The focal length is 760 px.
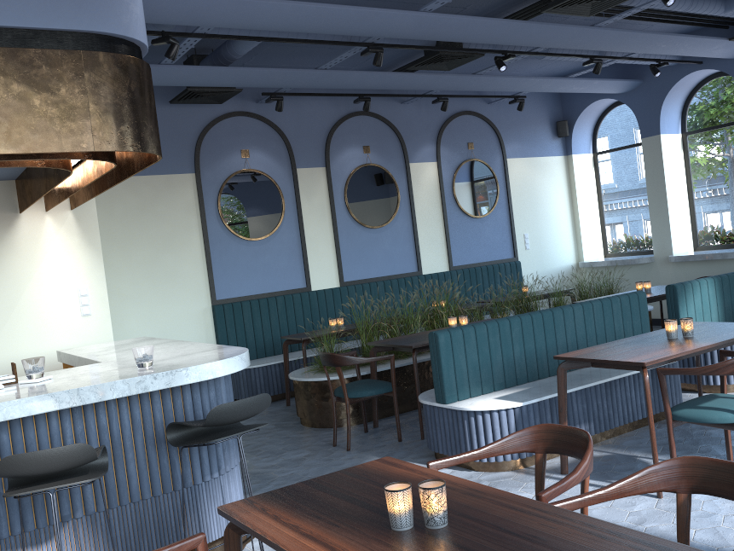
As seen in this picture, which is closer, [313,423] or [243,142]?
[313,423]

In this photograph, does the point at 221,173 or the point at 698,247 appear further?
the point at 698,247

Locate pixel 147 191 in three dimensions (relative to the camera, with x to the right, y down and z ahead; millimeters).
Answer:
(-2426, -930, 8396)

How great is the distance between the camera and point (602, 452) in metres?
5.14

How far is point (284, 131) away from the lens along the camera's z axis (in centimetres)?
931

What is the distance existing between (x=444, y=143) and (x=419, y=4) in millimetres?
3330

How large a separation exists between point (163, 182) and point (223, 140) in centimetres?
90

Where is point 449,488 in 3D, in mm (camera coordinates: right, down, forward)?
(268, 688, 2444)

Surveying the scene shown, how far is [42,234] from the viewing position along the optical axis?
20.7 feet

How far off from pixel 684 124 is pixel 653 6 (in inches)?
148

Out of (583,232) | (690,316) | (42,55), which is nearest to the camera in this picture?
(42,55)

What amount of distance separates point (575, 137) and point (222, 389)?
9.15 meters

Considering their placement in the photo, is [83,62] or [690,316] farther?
[690,316]

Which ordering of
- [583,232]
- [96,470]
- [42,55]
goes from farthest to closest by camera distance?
1. [583,232]
2. [42,55]
3. [96,470]

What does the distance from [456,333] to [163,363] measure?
2.12 metres

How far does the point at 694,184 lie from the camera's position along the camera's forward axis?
10640mm

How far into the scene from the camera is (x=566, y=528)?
6.56 ft

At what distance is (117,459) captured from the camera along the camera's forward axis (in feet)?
12.0

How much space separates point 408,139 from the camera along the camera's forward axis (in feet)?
33.8

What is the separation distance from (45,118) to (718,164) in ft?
30.3

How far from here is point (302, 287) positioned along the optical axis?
936 cm

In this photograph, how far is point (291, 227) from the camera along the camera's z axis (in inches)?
367

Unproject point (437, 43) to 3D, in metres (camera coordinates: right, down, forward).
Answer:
(0.74, -2.41, 7.86)
